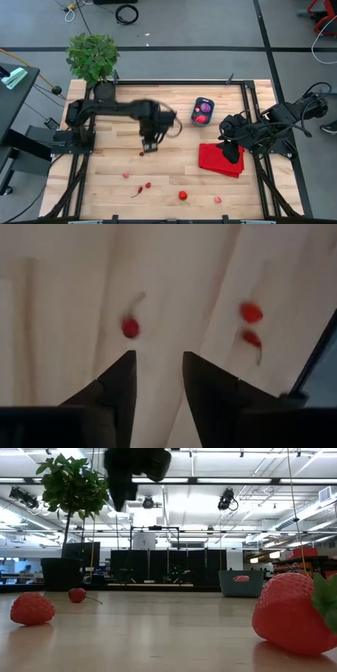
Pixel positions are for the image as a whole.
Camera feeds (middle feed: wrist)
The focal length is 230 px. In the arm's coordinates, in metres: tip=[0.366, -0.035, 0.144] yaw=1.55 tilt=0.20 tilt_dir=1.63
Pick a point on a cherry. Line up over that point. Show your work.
Cherry: at (131, 327)
Where the gripper would land: (121, 297)
Error right in the image ~ 0.010 m
Error up in the image ~ -0.033 m
Image right, in the arm's axes = (cos(yaw), sin(yaw)) = (cos(1.55), sin(1.55)) = (0.021, 1.000)
Image up, in the arm's axes = (-sin(yaw), cos(yaw)) = (-1.000, 0.021)
Move = error right * image right + error up * image up = 0.010 * (0.021, 1.000) + (-0.033) * (-1.000, 0.021) = (0.033, 0.009) m
Target = tip + move = (0.366, -0.035) + (0.033, 0.009) = (0.399, -0.026) m
Distance to move = sqrt(0.033**2 + 0.009**2) = 0.034 m
Lined up before moving (within 0.02 m)? 0.034 >= 0.02, so no
